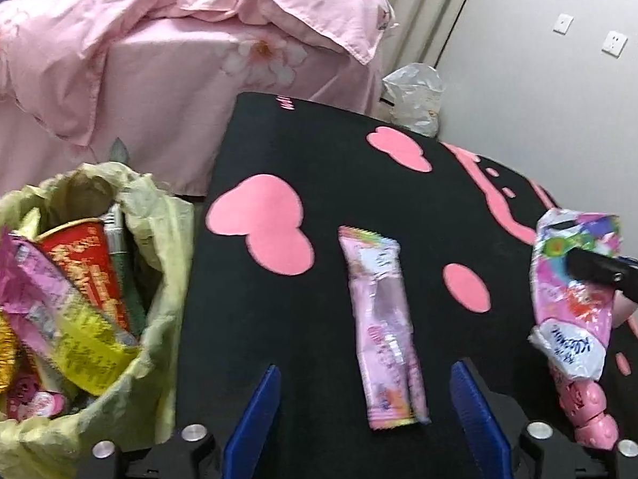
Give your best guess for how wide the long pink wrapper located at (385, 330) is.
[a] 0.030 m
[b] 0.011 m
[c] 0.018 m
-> a
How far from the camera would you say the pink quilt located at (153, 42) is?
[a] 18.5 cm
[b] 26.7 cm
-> b
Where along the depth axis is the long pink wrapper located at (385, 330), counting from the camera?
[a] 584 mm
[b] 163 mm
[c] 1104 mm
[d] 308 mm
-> b
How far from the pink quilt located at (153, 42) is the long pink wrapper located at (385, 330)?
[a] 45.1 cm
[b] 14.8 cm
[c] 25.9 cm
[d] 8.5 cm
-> a
